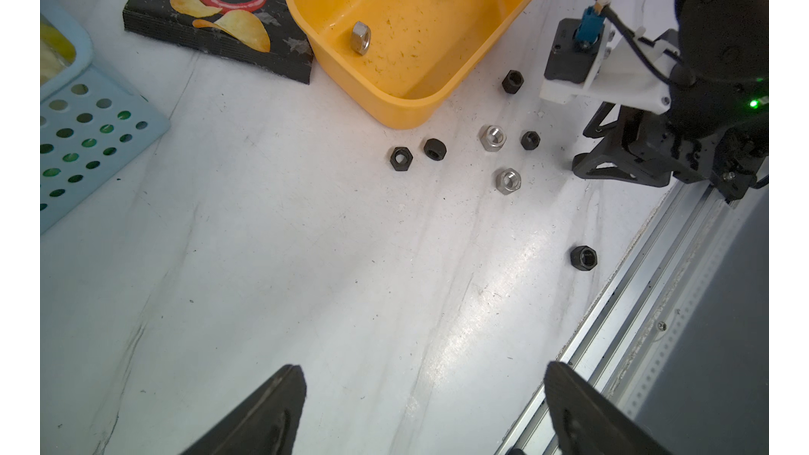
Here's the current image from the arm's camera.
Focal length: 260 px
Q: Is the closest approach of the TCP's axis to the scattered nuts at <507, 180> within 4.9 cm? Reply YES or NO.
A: NO
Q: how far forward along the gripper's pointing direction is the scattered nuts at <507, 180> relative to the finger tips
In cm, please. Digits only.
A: 21.7
